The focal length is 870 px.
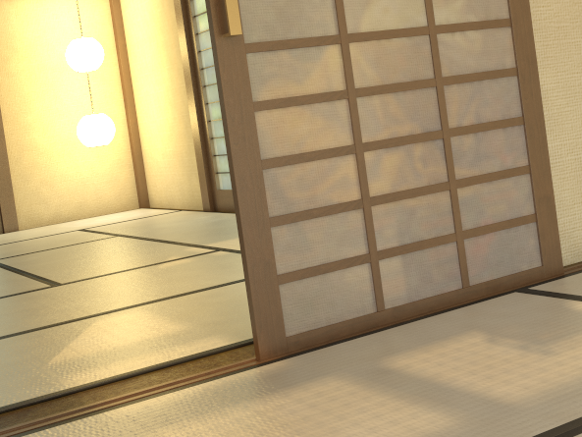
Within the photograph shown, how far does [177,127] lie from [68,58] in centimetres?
119

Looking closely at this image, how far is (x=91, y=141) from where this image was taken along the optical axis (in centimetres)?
791

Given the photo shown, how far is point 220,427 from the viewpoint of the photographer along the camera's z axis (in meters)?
2.15

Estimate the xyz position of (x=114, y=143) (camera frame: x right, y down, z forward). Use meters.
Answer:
(-1.79, -0.75, 8.68)

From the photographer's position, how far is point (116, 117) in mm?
8684

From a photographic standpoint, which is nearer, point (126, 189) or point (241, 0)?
point (241, 0)

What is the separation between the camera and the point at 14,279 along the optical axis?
503 cm

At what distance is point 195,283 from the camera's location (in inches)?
163

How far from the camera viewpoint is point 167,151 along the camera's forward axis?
324 inches

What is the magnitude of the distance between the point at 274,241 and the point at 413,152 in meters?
0.62

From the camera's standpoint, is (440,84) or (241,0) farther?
(440,84)

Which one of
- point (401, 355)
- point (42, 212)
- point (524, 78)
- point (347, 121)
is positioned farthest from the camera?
point (42, 212)

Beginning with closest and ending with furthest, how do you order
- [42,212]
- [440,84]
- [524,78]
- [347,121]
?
1. [347,121]
2. [440,84]
3. [524,78]
4. [42,212]

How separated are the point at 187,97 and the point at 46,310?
3.89 m

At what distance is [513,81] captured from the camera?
3.22 meters

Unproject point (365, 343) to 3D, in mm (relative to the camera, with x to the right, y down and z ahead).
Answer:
(226, 381, 2735)

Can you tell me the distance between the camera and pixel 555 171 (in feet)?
11.4

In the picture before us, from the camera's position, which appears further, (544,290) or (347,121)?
(544,290)

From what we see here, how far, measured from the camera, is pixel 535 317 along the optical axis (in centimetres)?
279

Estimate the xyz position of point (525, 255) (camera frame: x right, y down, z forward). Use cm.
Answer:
(85, 13, 327)

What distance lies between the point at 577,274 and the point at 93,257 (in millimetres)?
3187

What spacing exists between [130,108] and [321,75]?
6164 millimetres

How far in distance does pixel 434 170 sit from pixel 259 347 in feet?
2.90
